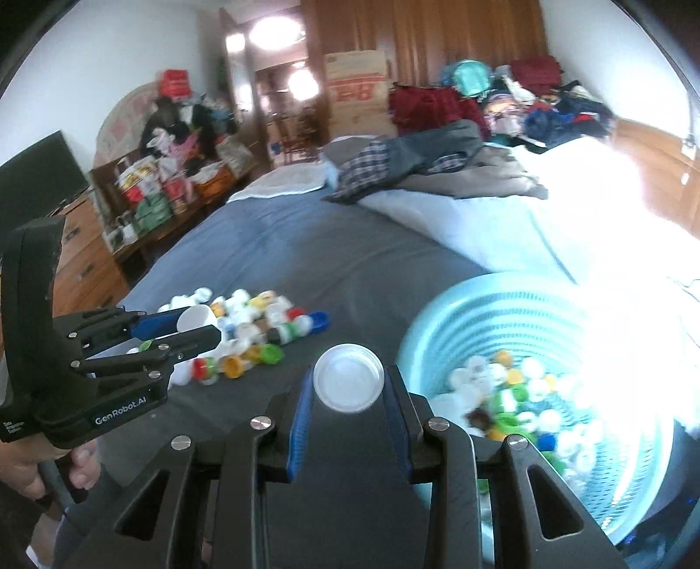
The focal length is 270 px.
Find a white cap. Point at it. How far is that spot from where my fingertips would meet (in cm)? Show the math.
Where the fingertips would meet: pixel (346, 376), depth ≈ 12.9 cm
White cap: pixel (349, 377), depth ≈ 11.2 cm
Forward = object depth - fingertip depth = 11.2 - 12.9 = -1.7 cm
Right of the fingertips ≈ 0.1 cm
Down from the fingertips ≈ -0.5 cm
Straight-line distance = √(forward² + right² + down²) = √((-1.7)² + 0.1² + (-0.5)²) = 1.8 cm
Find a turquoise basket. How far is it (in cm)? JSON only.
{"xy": [437, 333], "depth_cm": 27.4}
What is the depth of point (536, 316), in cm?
31.3
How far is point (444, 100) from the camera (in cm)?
120.2
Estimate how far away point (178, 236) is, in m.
1.256
